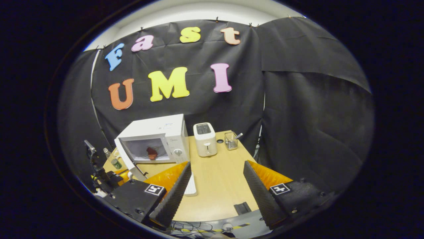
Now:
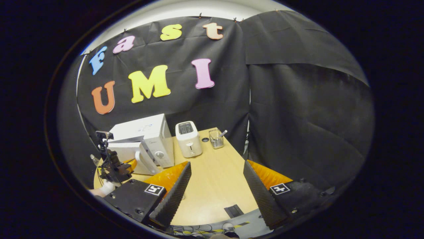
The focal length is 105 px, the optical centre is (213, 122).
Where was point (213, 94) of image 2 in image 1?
[230, 98]
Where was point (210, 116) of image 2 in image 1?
[226, 118]
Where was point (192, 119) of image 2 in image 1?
[209, 121]
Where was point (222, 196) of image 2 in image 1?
[233, 194]
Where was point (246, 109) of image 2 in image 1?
[260, 114]
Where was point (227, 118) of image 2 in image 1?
[242, 121]
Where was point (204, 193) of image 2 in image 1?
[216, 190]
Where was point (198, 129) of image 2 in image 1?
[215, 131]
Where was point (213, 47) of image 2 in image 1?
[231, 53]
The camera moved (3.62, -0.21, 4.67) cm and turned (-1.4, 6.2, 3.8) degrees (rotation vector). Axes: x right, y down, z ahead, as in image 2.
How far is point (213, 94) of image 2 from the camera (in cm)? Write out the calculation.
Match in image 1: (230, 98)
Lens distortion: too large to triangulate
Depth by eye ≈ 93.0 cm
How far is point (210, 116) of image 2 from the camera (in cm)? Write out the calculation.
Match in image 1: (226, 118)
Lens distortion: small
Corrected for the turn = (226, 118) rotated by (1.4, -6.2, -3.8) degrees = (214, 115)
Shift in x = 214 - 210 = 4 px, too small to triangulate
Depth by eye ≈ 100.3 cm
